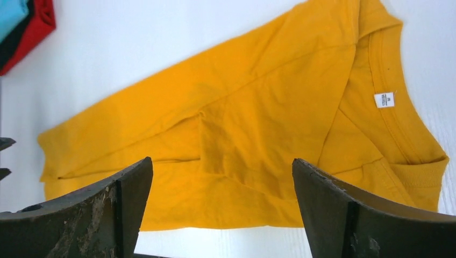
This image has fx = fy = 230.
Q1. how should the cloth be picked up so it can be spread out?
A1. pinch an edge and lift gently

Q2. Would you need to slide right to line up with the small white label near (384, 100)? Reply YES or NO.
A2. YES

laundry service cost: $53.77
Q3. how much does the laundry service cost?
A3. the laundry service costs $53.77.

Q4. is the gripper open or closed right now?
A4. open

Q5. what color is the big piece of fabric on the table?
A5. mustard yellow

